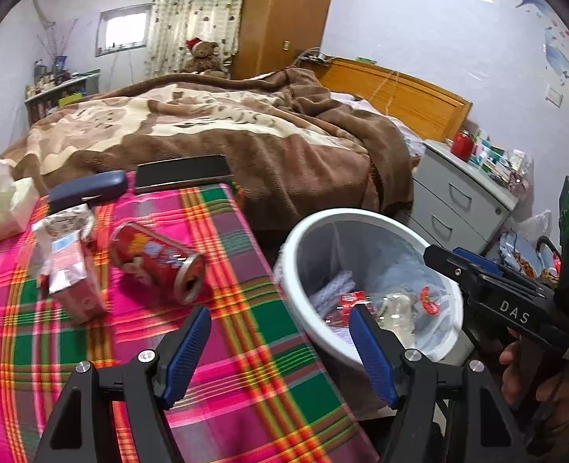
pixel (282, 404) z-depth:
14.0 centimetres.
depth of pixel (180, 304):
18.2 centimetres.
est. distance the dark blue oblong case at (86, 191) to pixel (437, 179):
92.2 centimetres.
depth of the dark blue oblong case at (86, 191):
24.7 centimetres.
measured depth of the flat black slab at (181, 174):
32.9 centimetres.
the red metal can at (156, 261) compared to pixel (437, 179), nearer:
The red metal can at (156, 261).
